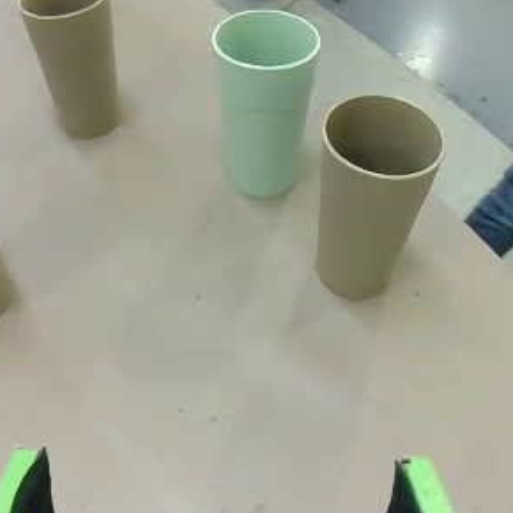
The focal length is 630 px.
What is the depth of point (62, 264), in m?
0.566
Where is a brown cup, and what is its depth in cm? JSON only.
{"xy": [377, 193], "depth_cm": 40.3}
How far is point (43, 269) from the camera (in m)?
0.565
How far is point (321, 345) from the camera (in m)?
0.501
